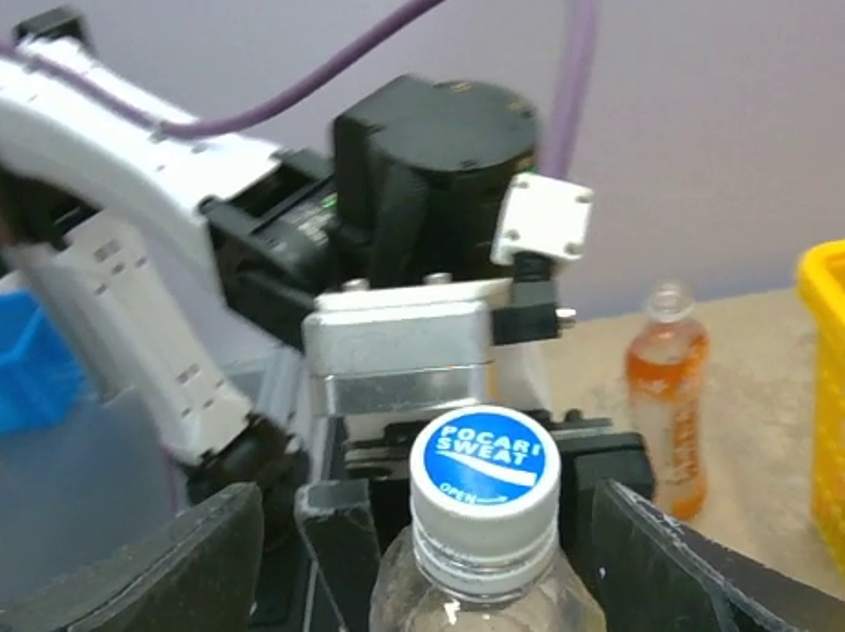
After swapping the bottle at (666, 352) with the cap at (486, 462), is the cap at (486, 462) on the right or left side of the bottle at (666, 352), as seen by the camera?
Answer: right
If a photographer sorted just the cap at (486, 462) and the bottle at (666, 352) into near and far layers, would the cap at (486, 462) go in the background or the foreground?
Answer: the foreground
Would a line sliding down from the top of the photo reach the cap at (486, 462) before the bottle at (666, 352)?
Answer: no
